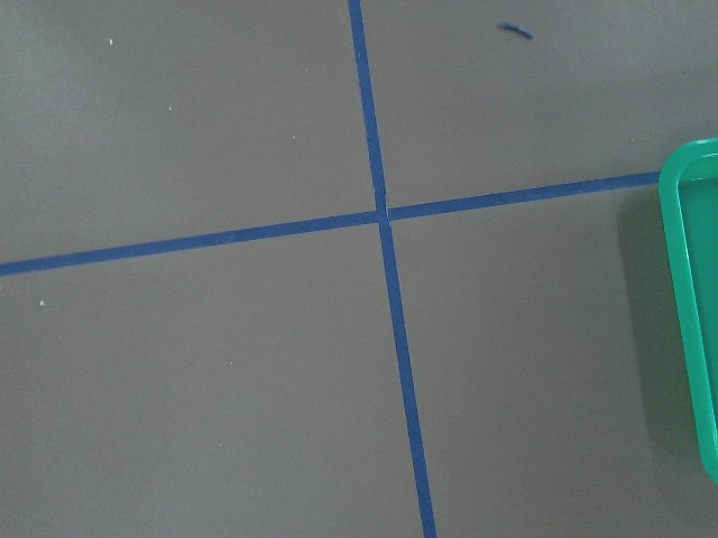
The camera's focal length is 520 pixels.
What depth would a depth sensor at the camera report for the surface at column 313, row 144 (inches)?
16.7 inches

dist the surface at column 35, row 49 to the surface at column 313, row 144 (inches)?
9.7 inches

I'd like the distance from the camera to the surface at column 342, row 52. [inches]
16.8 inches

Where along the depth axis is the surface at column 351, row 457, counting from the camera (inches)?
16.1 inches

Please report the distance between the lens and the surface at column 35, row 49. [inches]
17.0 inches

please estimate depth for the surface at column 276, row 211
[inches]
16.6 inches

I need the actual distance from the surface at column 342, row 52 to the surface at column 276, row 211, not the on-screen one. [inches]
5.6 inches

